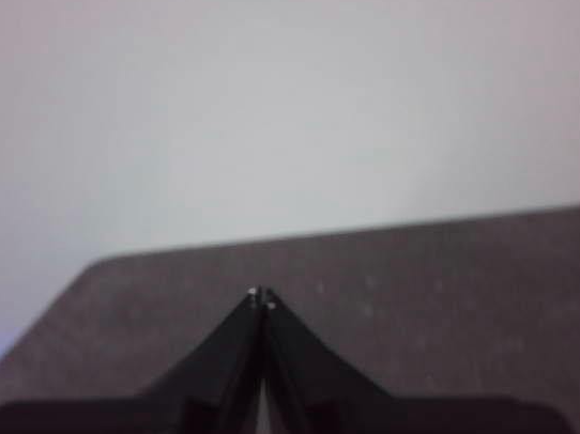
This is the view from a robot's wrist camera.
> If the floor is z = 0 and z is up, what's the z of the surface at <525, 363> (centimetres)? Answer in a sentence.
Its height is 0.0 cm.
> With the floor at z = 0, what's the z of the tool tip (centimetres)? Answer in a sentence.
The tips are 23.1 cm up.
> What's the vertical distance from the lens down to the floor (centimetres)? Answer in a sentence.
It's 29.6 cm up.
